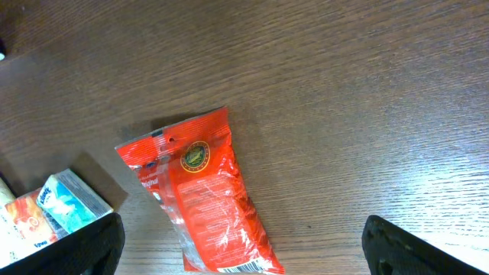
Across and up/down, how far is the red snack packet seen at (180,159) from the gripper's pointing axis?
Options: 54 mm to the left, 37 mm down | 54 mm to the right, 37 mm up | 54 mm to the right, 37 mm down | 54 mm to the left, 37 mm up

54 mm to the left, 37 mm down

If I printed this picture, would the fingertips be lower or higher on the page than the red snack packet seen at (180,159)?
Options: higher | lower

lower

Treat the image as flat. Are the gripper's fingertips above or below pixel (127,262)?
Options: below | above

above

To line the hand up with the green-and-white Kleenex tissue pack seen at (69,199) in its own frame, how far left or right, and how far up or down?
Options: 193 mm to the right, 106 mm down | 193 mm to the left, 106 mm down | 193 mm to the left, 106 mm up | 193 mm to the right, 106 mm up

193 mm to the left, 106 mm down

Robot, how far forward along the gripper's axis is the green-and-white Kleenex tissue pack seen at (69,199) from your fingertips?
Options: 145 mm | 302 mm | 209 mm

145 mm

